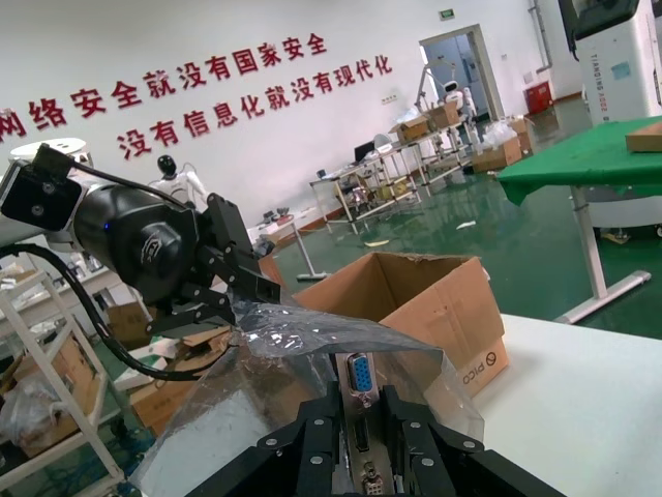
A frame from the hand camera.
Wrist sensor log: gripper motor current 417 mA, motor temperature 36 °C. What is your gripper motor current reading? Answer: The gripper motor current is 417 mA.
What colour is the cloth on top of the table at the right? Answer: Green
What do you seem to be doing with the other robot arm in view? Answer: Bagging a computer card
Tell me the distance between the camera and the spot at pixel (630,320). Round it. Write numbers in words. Answer: one hundred sixty-four centimetres
what depth is the graphics card at pixel (361,386) at
Round it. Write numbers in words. Answer: fifteen centimetres
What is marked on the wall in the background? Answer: Red Chinese characters
Quick one: depth of the spot at pixel (136,166)? Round it. Write numbers in words. Answer: four hundred fifty-three centimetres
distance from the graphics card at pixel (361,386) to the spot at pixel (219,182)? Round it. Write numbers in words. Answer: five hundred six centimetres
